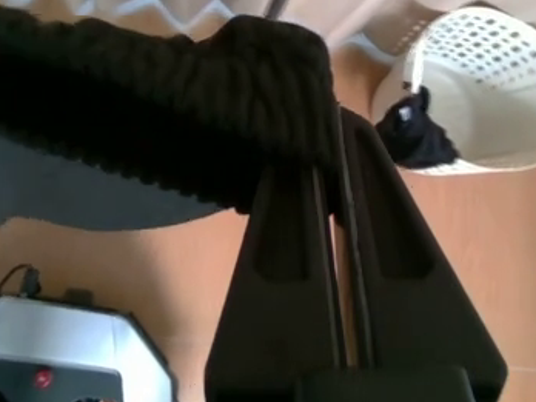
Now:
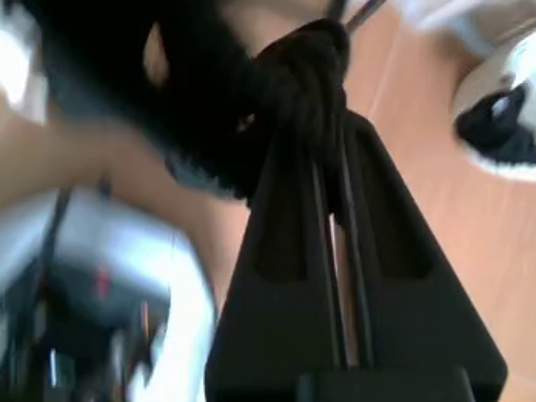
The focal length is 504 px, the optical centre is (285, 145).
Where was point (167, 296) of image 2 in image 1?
[117, 382]
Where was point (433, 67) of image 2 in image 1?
[345, 84]
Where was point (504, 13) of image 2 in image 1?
[396, 20]
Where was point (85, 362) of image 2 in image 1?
out of view
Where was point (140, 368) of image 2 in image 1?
out of view
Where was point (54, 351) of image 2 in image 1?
out of view
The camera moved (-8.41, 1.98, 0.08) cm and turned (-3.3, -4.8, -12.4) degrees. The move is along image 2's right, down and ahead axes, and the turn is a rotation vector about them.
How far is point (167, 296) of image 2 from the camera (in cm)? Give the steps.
Same point in image 1: (117, 382)
Lens distortion: small
Without the rotation = (117, 382) rotated by (3.3, 4.8, 12.4) degrees = (124, 307)
Disparity in x = 124 − 167 = -43 px
Pixels from centre = 124 − 285 = -161 px
Depth = (focal length × move right − pixels from centre × move ahead) / disparity = (504 × (-8.41) − (-161) × 0.08) / (-43) = (-4238.64 − (-12.88)) / (-43) = -4225.76 / (-43) = 98.3 cm
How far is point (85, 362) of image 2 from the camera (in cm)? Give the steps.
Same point in image 1: out of view, so can't triangulate
Depth ≈ 95.3 cm
